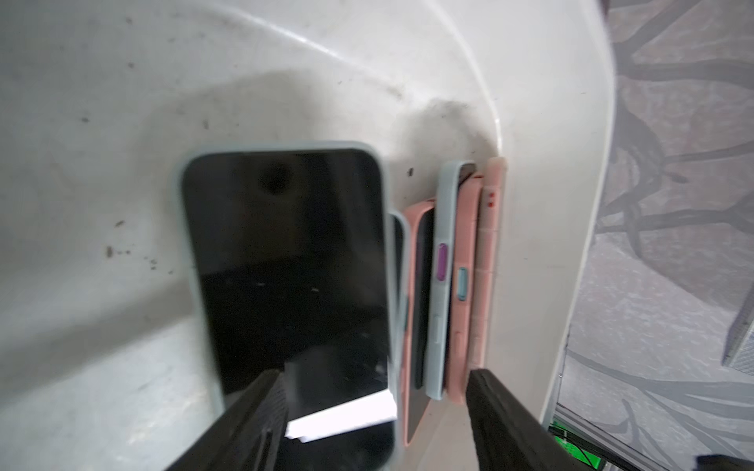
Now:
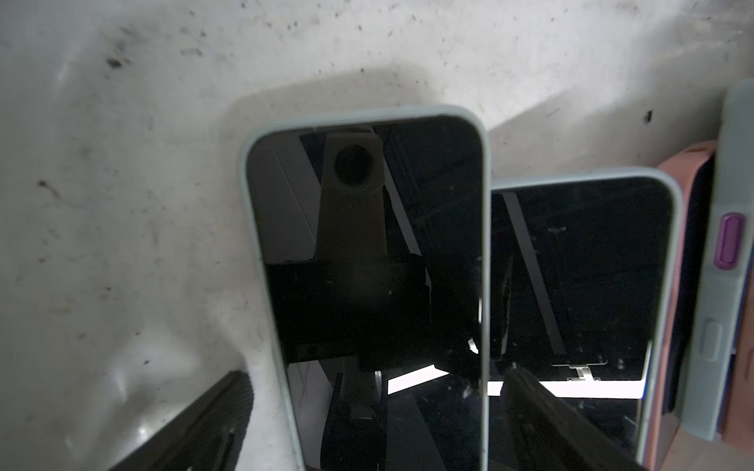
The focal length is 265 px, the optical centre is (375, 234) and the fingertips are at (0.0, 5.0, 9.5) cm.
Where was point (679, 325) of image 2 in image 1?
[418, 321]
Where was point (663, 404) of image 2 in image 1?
[410, 382]
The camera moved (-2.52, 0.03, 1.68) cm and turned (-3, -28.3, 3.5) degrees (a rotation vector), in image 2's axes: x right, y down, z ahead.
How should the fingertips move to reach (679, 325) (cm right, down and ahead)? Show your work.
Match in image 1: (418, 321)
Lens distortion: small
Corrected for the turn = (418, 321) rotated by (3, 28.3, -3.5) degrees = (583, 317)
Shift in x = 583 - 679 = -96 px
Pixels from centre = 583 - 375 = 208 px
Depth = (focal length × move right - pixels from centre × move ahead) / shift = (265 × (-2.52) - 208 × 1.68) / (-96) = (-667.8 - 349.44) / (-96) = -1017.24 / (-96) = 10.6 cm
Right of the camera ≈ 12.3 cm
Down from the camera ≈ 3.4 cm
Offset = (right, down, depth) - fingertips = (12.3, 3.4, 10.6) - (0.0, 5.0, 9.5) = (12.3, -1.6, 1.1) cm
Between the fingers? no
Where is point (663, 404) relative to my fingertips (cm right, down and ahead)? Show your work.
Match in image 1: (410, 382)
Lens distortion: small
Corrected for the turn = (410, 382) rotated by (3, 28.3, -3.5) degrees = (574, 388)
Shift in x = 574 - 663 = -89 px
Pixels from centre = 574 - 375 = 199 px
Depth = (focal length × move right - pixels from centre × move ahead) / shift = (265 × (-2.52) - 199 × 1.68) / (-89) = (-667.8 - 334.32) / (-89) = -1002.12 / (-89) = 11.3 cm
Right of the camera ≈ 12.3 cm
Down from the camera ≈ 6.9 cm
Offset = (right, down, depth) - fingertips = (12.3, 6.9, 11.3) - (0.0, 5.0, 9.5) = (12.3, 1.9, 1.8) cm
Between the fingers? no
